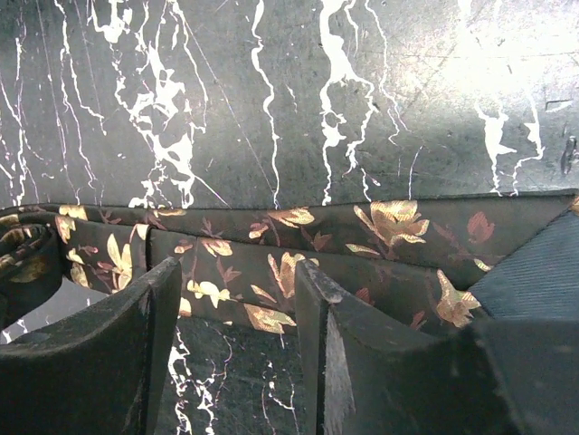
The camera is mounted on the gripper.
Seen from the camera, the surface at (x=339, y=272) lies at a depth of 0.18 m.
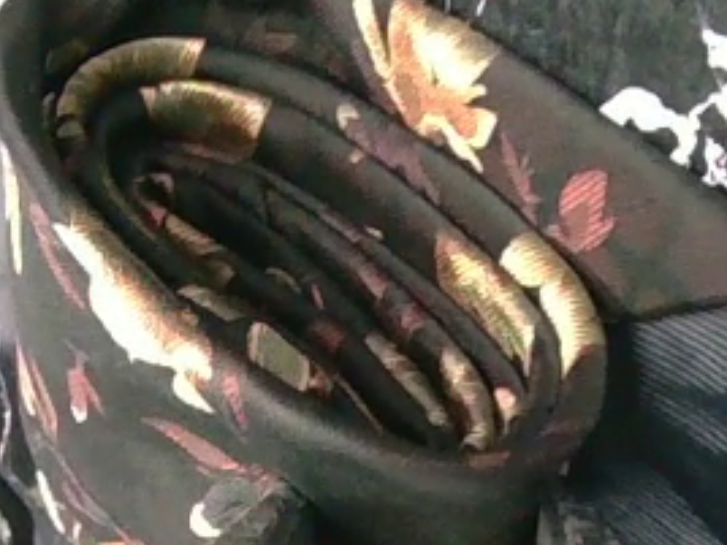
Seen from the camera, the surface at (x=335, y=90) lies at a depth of 0.17 m.
